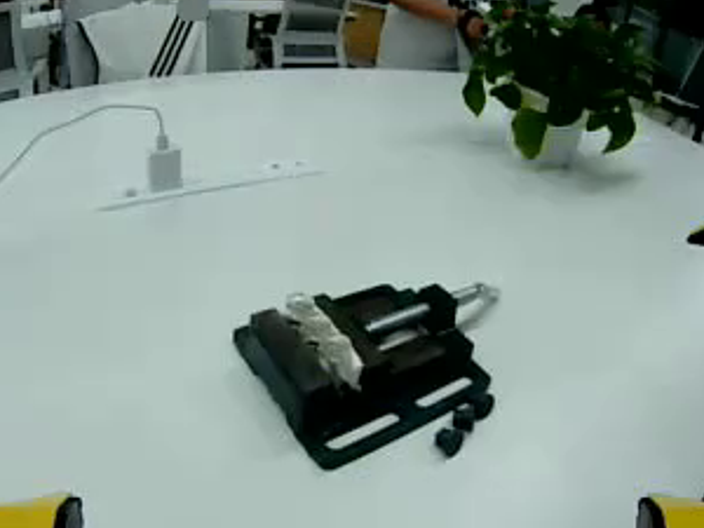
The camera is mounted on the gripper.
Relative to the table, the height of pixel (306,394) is 3.9 centimetres.
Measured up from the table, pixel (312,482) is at 0.0 centimetres.
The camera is 25.0 centimetres above the table.
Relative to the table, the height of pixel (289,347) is 4.2 centimetres.
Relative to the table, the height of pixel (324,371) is 4.4 centimetres.
